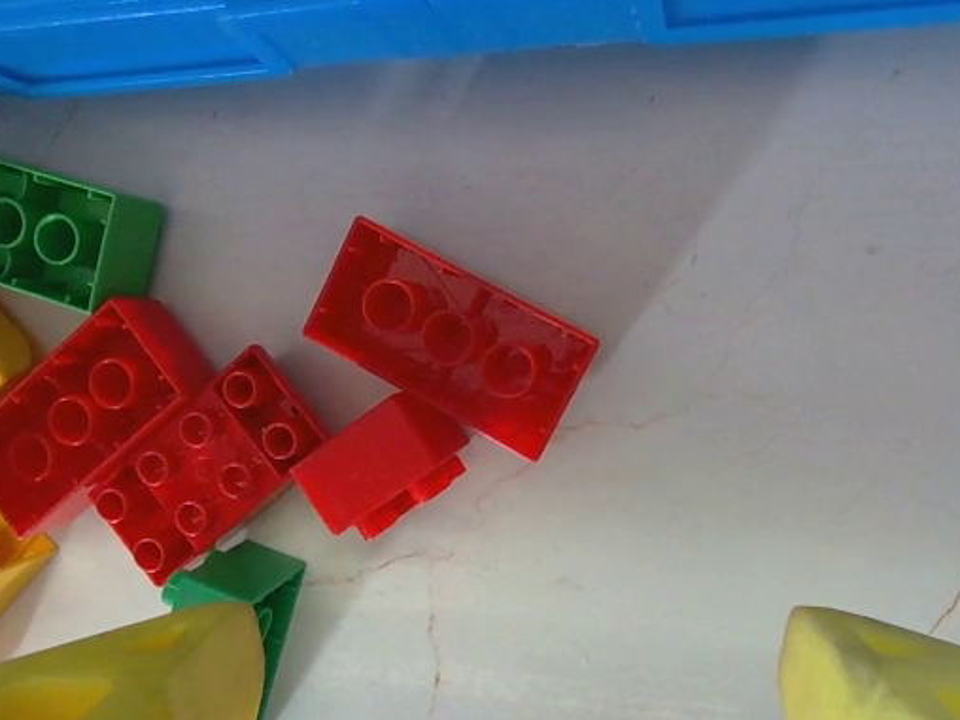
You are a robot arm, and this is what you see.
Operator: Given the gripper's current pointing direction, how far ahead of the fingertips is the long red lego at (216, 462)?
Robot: About 8.8 cm
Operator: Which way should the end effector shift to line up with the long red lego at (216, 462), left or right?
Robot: Left
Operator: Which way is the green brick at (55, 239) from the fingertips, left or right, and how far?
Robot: Left 12.0 cm
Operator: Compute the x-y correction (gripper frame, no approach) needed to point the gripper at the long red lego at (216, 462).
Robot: Left 7.7 cm, down 3.1 cm
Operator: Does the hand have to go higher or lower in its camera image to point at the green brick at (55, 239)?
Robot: Up
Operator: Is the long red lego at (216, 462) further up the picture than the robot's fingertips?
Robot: Yes
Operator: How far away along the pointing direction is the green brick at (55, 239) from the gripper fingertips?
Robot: About 11.6 cm
